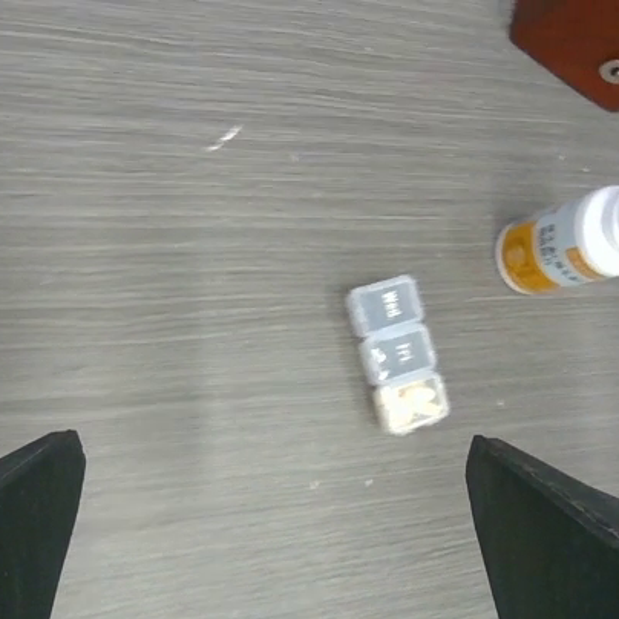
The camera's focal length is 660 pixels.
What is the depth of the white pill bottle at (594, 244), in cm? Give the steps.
True size: about 4.6 cm
Edges: (577, 199), (608, 277)
Size in the image = sqrt((608 - 577)^2 + (277 - 199)^2) = 84 px
Distance = focal length * true size / size in the image = 660 * 4.6 / 84 = 36.1 cm
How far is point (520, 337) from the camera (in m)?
0.433
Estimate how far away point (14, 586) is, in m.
0.112
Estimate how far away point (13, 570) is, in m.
0.111
